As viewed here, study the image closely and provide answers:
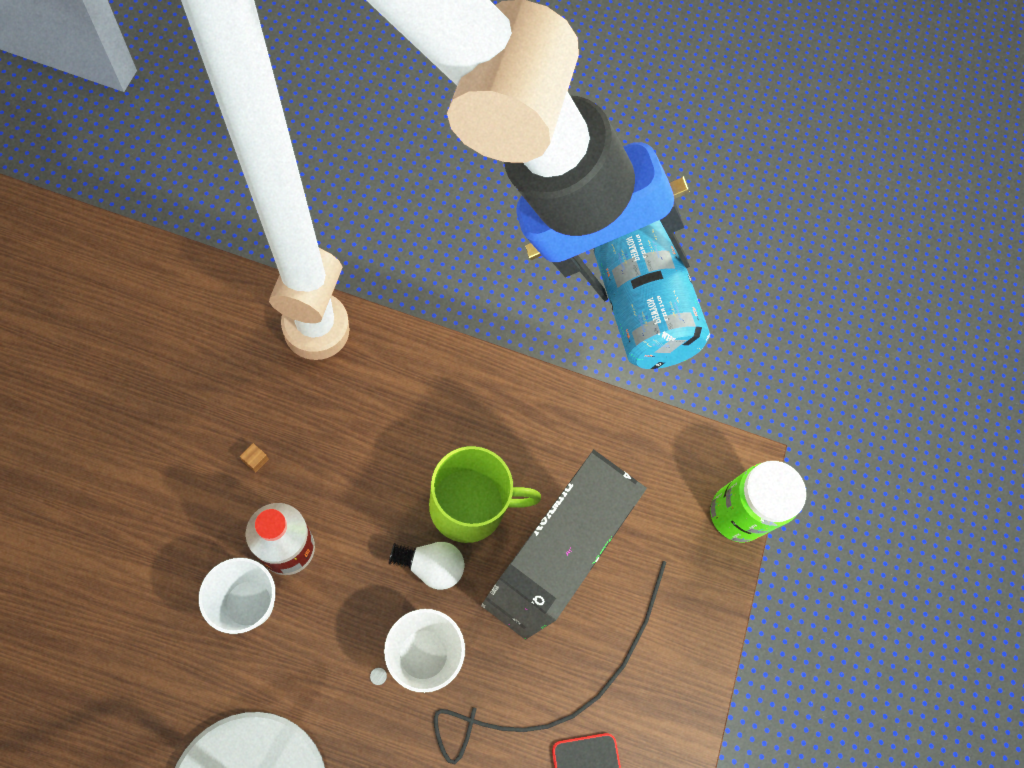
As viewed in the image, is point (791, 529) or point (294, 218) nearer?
point (294, 218)

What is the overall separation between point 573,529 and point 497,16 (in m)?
0.492

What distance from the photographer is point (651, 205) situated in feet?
2.098

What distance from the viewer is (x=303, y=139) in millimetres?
1996

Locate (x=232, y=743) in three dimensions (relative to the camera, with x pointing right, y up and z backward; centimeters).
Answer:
(-29.1, -37.5, -94.0)

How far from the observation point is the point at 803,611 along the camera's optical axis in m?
1.756

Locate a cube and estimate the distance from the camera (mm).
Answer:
(254,457), 1042 mm

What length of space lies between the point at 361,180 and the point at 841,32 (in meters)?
1.276

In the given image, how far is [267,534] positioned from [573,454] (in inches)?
15.24

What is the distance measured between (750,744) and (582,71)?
1.511 meters

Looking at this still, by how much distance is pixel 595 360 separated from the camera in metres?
1.890

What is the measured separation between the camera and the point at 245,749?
940 mm

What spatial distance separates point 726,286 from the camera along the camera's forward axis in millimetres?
1986

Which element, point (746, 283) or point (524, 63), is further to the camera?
point (746, 283)

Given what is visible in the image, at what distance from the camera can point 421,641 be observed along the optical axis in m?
1.009

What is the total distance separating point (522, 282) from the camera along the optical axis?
6.345 feet

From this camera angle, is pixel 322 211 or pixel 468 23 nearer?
pixel 468 23

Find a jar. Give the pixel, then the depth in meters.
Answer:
(758, 501), 0.979 meters

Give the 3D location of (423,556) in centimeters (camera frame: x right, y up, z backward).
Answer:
(-9.8, -19.1, -100.2)
